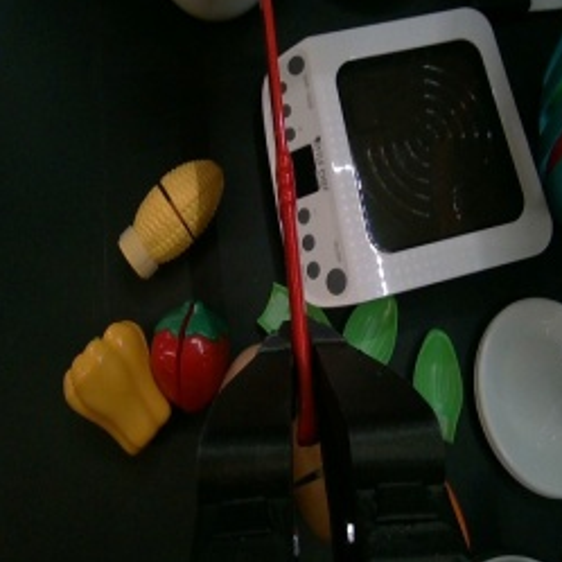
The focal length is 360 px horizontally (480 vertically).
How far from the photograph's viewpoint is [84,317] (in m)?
0.206

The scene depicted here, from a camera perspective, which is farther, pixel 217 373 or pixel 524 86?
pixel 524 86

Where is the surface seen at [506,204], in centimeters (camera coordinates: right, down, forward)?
(13.5, -3.4, 20.9)

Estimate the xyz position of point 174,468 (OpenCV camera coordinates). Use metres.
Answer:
(-0.057, 0.076, 0.191)

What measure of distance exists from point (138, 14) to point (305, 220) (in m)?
0.178

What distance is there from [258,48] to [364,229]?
0.431ft

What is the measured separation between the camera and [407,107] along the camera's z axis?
0.727ft

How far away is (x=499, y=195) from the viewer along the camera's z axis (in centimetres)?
21.0

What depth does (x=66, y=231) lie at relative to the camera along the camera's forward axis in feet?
0.715

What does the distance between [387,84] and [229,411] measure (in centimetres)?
20.2

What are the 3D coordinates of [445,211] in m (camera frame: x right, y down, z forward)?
(0.097, -0.031, 0.207)

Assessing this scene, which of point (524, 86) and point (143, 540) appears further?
point (524, 86)

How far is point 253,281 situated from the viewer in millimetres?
215

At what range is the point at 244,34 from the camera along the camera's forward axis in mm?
257

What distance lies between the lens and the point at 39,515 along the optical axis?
18.2 centimetres

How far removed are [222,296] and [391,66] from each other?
0.154 m

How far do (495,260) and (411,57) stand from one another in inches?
4.35

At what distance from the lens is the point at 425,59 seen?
0.751 feet

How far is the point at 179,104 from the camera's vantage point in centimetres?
24.2

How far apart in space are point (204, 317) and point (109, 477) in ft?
0.270
